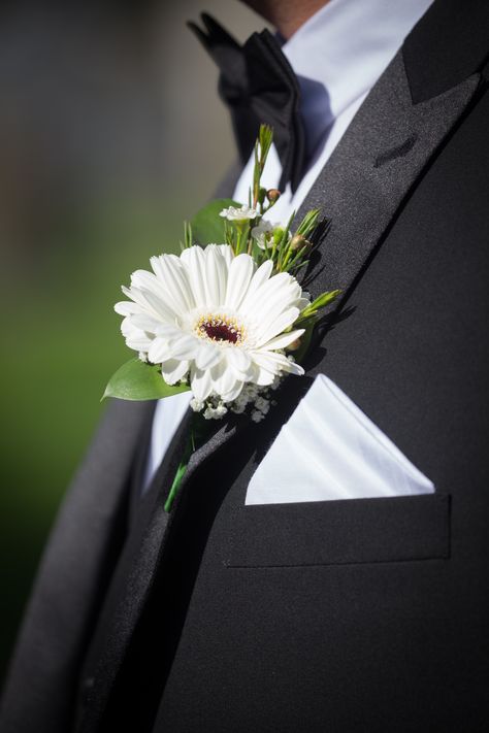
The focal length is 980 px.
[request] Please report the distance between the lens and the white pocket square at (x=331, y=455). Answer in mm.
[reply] Around 440 millimetres.
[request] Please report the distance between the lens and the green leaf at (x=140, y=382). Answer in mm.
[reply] Around 436 millimetres.
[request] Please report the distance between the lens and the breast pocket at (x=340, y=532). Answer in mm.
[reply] Around 431 millimetres.
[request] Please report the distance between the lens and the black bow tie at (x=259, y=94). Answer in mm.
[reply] Around 558 millimetres.
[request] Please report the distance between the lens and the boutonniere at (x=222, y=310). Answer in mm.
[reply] Around 437 millimetres.
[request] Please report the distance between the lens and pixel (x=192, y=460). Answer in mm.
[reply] Around 457 millimetres.
